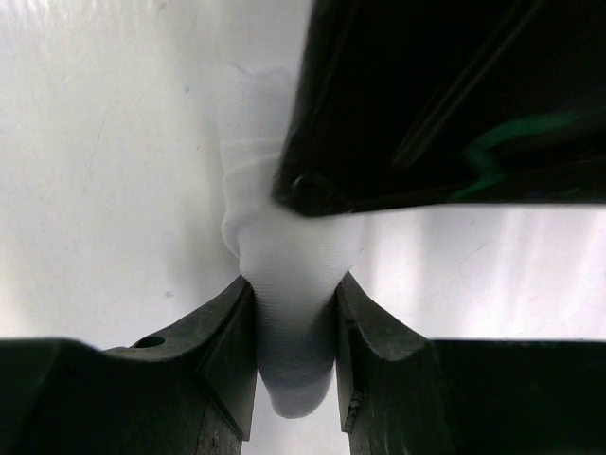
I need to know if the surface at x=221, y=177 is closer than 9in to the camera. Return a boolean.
true
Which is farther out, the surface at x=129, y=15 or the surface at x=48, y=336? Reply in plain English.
Between the surface at x=129, y=15 and the surface at x=48, y=336, the object deeper in the scene is the surface at x=48, y=336.
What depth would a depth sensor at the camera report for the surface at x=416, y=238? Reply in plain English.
The distance between the lens and the surface at x=416, y=238 is 7.1in.
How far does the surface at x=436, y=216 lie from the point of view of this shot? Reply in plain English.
From the viewpoint of this photo, the surface at x=436, y=216 is 7.1in away.
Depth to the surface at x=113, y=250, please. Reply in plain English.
The camera is separated from the surface at x=113, y=250 by 5.4in.
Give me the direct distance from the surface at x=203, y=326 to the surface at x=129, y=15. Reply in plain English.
The actual distance between the surface at x=203, y=326 and the surface at x=129, y=15 is close to 3.7in.
